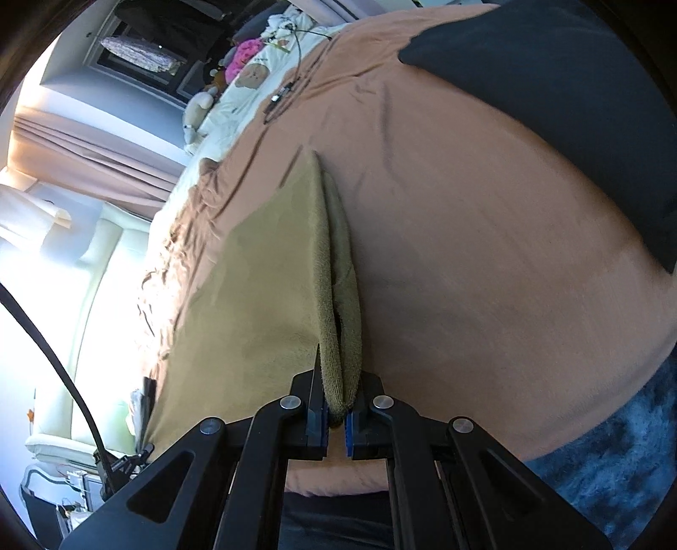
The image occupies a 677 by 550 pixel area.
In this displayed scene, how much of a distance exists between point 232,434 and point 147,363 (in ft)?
3.543

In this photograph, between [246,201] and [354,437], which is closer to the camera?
[354,437]

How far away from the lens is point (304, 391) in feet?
0.305

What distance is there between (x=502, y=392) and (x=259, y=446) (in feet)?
0.307

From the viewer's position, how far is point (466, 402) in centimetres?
10.0

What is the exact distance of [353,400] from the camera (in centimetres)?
9.0

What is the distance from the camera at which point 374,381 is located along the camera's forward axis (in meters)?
0.100

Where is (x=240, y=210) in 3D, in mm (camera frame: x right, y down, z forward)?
(-193, -144, 486)

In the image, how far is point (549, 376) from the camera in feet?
0.257

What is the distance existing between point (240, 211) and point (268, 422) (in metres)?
0.478

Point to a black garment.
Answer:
[571, 97]

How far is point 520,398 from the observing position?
8.4cm

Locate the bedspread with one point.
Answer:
[466, 254]

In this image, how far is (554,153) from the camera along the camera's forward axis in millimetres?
98

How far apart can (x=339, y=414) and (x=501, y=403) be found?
6.7cm

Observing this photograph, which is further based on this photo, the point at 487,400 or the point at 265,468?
the point at 487,400

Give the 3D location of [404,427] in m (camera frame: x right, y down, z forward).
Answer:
(0.019, 0.042, 0.071)

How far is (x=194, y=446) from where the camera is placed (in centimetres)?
5.9

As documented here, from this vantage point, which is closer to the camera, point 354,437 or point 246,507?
point 246,507
